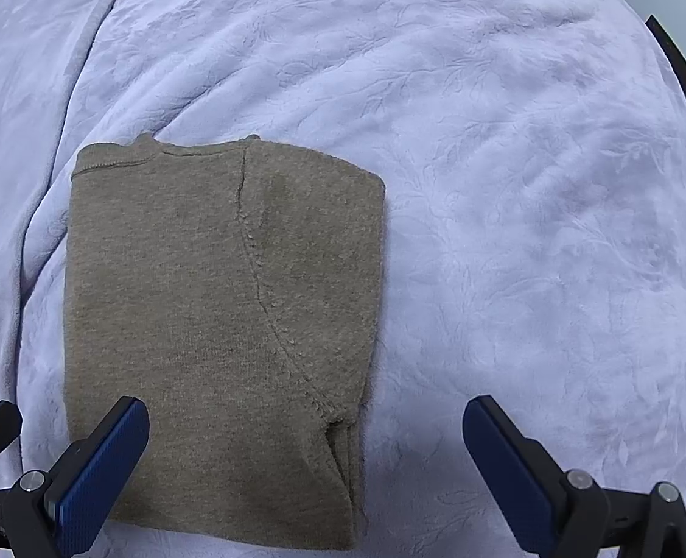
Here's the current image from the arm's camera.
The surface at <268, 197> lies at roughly 9 inches from the camera.
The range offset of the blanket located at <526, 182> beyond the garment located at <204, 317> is 2 inches.
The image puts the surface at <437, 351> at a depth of 9 inches.
